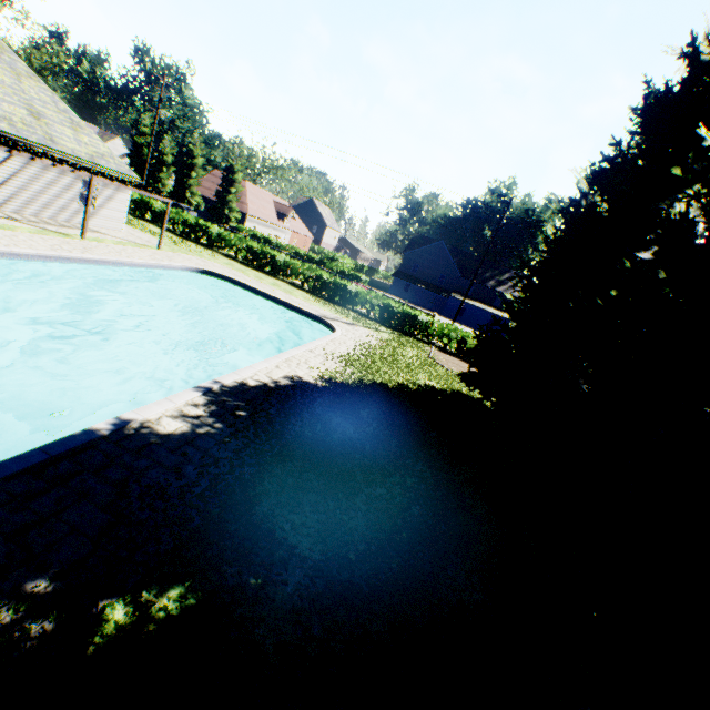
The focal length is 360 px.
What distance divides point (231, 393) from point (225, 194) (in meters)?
46.4

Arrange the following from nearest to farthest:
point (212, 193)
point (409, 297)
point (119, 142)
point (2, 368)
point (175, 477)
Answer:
point (175, 477) < point (2, 368) < point (212, 193) < point (409, 297) < point (119, 142)

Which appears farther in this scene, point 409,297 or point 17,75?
point 409,297

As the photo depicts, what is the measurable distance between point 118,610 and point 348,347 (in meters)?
14.0

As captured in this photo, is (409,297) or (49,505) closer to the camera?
(49,505)

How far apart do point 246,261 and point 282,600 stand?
2898 cm

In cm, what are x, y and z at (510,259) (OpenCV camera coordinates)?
(3115, -1918, 7094)

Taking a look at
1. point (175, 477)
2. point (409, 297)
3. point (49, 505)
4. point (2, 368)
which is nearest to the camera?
point (49, 505)

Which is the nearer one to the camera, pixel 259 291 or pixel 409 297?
pixel 259 291

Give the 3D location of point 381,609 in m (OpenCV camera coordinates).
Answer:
(0.36, 3.55, 4.95)

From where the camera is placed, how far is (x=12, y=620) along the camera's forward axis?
11.1 feet

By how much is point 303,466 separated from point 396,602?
296cm

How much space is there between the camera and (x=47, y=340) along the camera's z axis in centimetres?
1254

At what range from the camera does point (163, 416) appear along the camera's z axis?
708 centimetres

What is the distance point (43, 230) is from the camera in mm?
16312

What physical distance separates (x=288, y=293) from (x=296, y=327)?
447 centimetres

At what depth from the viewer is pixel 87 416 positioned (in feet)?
31.5

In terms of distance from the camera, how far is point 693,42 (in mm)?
8523

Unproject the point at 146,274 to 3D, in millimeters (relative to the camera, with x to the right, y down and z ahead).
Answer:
(-10712, -4142, 18281)

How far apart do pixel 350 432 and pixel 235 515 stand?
432 cm

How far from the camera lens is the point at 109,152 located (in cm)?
2062

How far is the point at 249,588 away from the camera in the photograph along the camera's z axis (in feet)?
14.9

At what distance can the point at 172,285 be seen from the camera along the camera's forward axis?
66.5 ft
